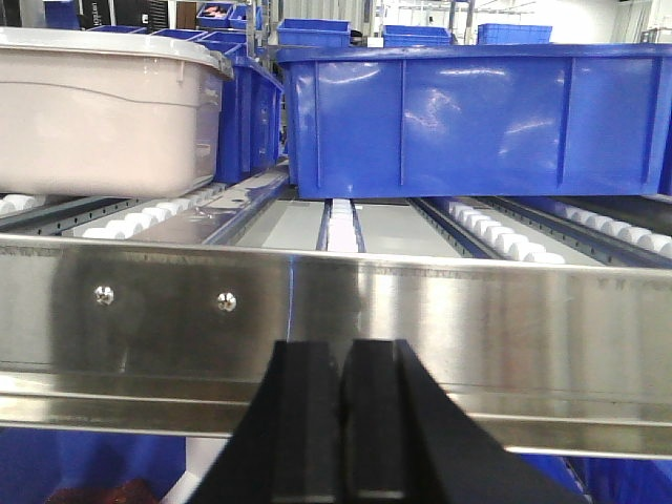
<question>distance from camera to the rail at (471, 315)? [m]</question>
<answer>0.244 meters</answer>
<question>How far does the rail at (471, 315) sit from the spot at pixel (153, 415)? [m]</question>
<answer>0.156 meters</answer>
<question>So how far is the spot at pixel (122, 331) from the spot at pixel (36, 482)? [m]</question>
<answer>0.829 meters</answer>
<question>Which is closer to the camera if you compare the spot at pixel (300, 313) and the spot at pixel (36, 482)?</question>
<answer>the spot at pixel (300, 313)</answer>
<question>please estimate depth for the spot at pixel (122, 331)
[m]</question>
<answer>0.241 meters</answer>
<question>So how far is the spot at pixel (300, 313) from the spot at pixel (9, 122)? [m]</question>
<answer>0.400 meters</answer>
